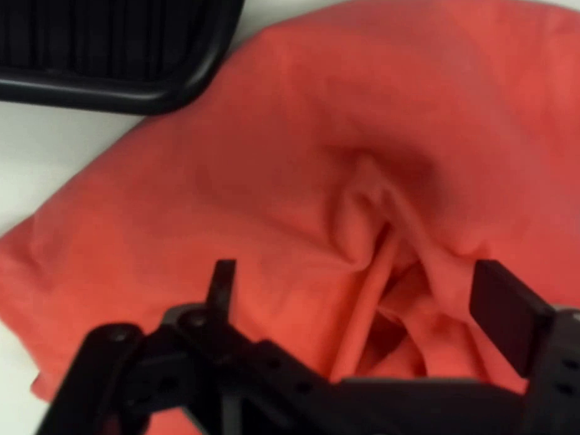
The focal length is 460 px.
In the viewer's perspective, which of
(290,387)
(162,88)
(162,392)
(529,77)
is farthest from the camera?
(529,77)

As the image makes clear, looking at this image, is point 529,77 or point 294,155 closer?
point 294,155

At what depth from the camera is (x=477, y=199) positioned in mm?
206

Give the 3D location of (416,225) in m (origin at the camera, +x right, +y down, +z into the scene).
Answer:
(0.056, 0.004, 0.207)

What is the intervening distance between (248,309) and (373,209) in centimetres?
7.7

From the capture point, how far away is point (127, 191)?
209 millimetres

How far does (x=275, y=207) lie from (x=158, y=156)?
0.06 metres

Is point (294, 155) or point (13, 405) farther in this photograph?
point (13, 405)

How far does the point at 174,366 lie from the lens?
0.366 feet

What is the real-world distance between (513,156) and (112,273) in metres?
0.19

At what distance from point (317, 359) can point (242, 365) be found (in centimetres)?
14.8

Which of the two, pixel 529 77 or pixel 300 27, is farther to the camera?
pixel 529 77

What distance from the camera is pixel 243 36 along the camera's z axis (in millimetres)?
226

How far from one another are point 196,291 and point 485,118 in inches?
6.10

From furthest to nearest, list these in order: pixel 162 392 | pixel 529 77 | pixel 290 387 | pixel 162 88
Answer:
pixel 529 77
pixel 162 88
pixel 162 392
pixel 290 387

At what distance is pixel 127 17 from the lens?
212 mm

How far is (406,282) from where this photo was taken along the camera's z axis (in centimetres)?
23.1

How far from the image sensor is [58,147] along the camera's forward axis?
223mm

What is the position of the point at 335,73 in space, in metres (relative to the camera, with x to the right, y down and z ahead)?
(0.020, -0.064, 0.205)

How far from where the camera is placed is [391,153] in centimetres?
21.1

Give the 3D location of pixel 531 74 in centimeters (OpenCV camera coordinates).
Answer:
(12.3, -7.3, 24.1)

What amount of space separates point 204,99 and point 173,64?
2.5cm

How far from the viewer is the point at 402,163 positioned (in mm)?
211
